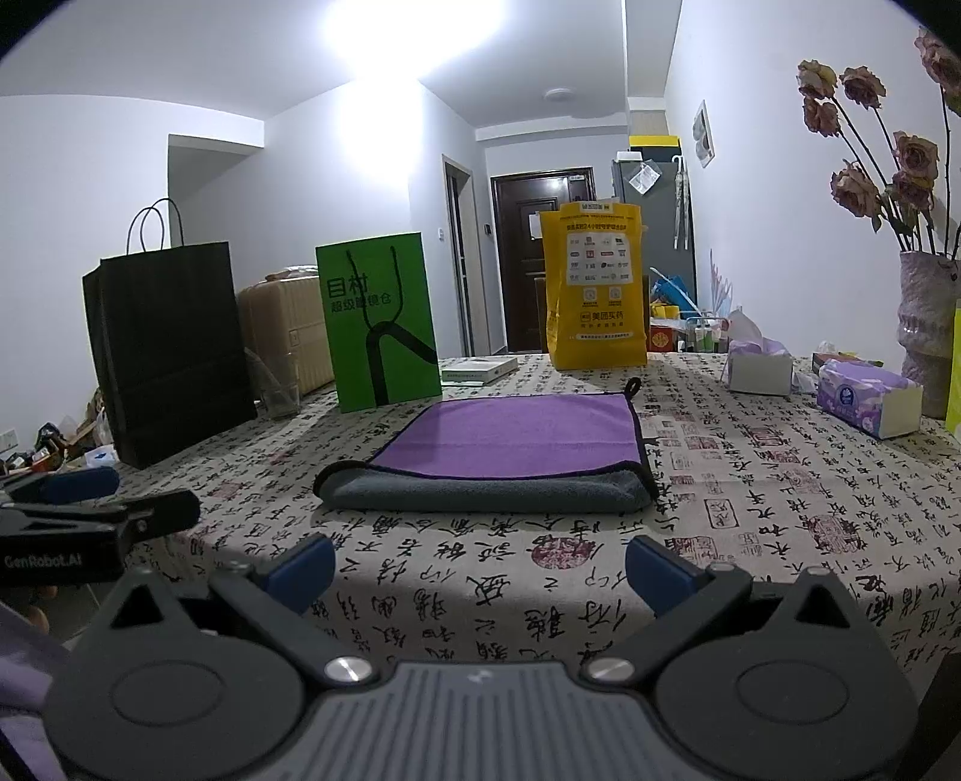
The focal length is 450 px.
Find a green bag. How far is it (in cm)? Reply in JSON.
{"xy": [375, 297], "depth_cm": 64.7}
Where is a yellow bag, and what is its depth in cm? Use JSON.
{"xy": [592, 242], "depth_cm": 69.2}
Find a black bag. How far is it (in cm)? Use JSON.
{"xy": [161, 313], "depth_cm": 52.8}
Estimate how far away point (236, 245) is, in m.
3.191
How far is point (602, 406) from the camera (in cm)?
56.0
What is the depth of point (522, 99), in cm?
336.7
